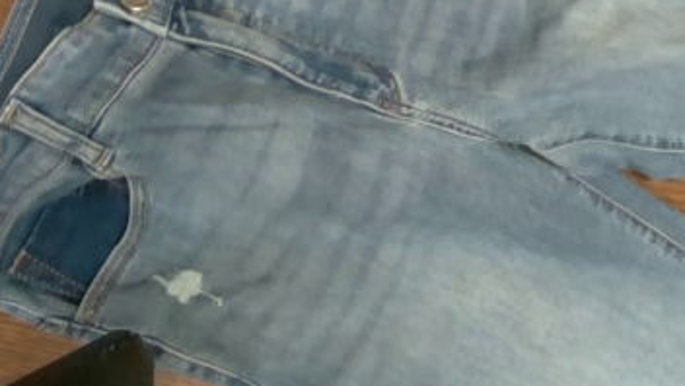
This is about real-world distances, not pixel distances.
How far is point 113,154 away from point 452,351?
23.8cm

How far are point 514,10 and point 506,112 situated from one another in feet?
0.24

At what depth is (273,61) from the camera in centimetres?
39.6

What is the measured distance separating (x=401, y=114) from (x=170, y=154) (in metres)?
0.14

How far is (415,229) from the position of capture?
16.28 inches

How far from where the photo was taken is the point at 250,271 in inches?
15.72

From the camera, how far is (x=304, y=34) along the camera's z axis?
0.40 m

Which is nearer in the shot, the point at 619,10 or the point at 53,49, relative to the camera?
the point at 53,49

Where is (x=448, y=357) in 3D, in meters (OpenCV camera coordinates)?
(0.071, 0.107, 0.418)

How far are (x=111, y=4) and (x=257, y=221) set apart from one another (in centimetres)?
14.8

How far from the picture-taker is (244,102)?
0.40 meters

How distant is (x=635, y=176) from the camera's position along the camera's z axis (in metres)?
0.44

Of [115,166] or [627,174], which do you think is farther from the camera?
[627,174]

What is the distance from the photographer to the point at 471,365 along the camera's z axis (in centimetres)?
42.0

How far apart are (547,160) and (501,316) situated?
0.11m

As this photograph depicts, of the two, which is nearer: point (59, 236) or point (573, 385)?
point (59, 236)

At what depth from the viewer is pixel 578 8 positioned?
16.45 inches

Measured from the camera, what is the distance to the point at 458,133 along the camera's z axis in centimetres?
41.7

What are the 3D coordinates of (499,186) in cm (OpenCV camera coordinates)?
(10.7, -0.5, 42.1)

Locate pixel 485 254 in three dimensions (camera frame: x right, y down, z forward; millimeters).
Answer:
(97, 41, 421)

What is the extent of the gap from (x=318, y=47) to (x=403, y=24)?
59 millimetres
